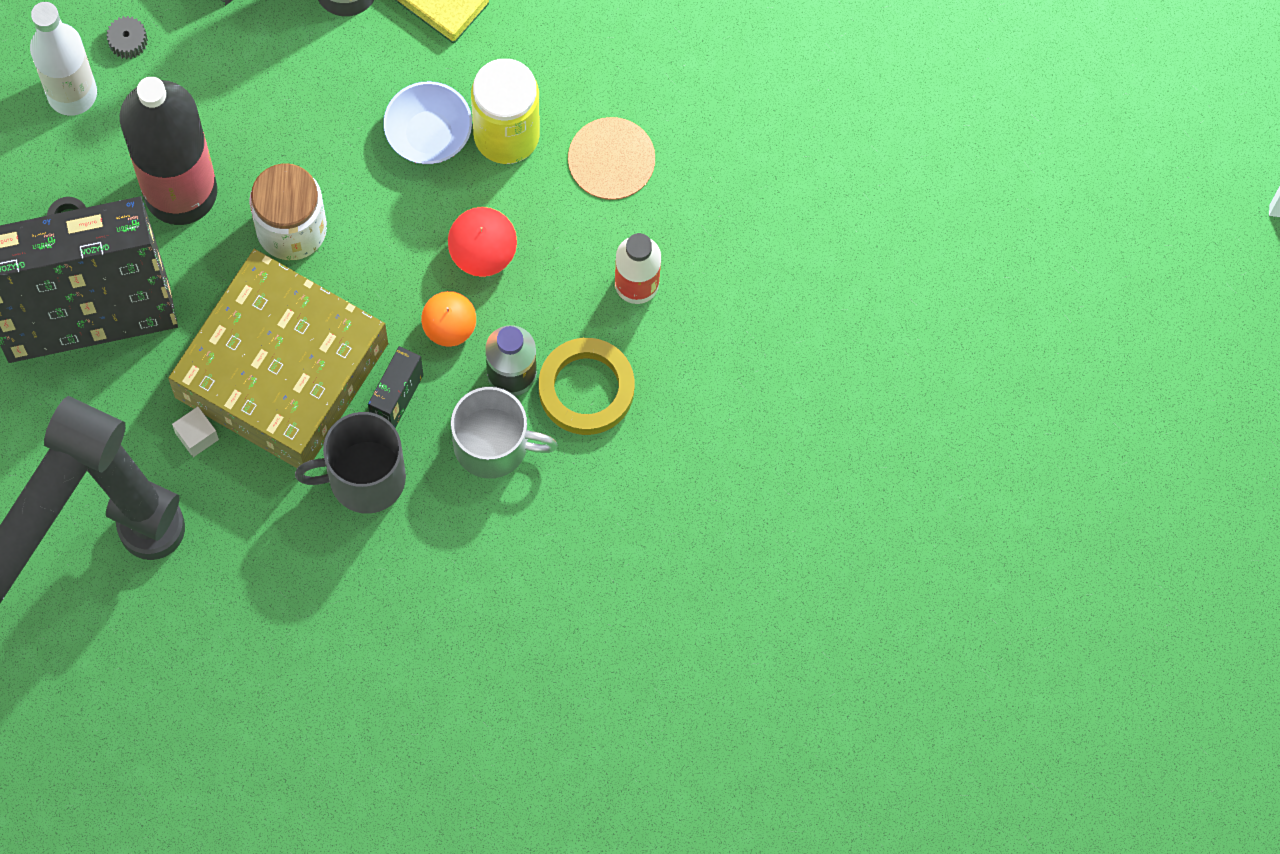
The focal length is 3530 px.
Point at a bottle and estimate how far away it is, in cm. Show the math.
Location: (61, 62)
Endpoints: (35, 66), (84, 50)
Size in the image = √((84 − 35)² + (66 − 50)²) = 52 px
True size ≈ 6.0 cm
Depth = focal length × true size ÷ size in the image = 3530 × 6.0 ÷ 52 = 407.3 cm
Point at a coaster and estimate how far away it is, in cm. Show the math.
Location: (611, 158)
Endpoints: (568, 158), (654, 158)
Size in the image = 654 − 568 = 86 px
True size ≈ 10.2 cm
Depth = focal length × true size ÷ size in the image = 3530 × 10.2 ÷ 86 = 418.7 cm
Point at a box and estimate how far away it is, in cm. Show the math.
Location: (397, 386)
Endpoints: (381, 415), (414, 353)
Size in the image = √((414 − 381)² + (415 − 353)²) = 70 px
True size ≈ 8.2 cm
Depth = focal length × true size ÷ size in the image = 3530 × 8.2 ÷ 70 = 413.5 cm
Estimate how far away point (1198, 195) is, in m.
4.207
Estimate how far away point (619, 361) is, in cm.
410.6
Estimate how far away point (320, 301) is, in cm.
406.4
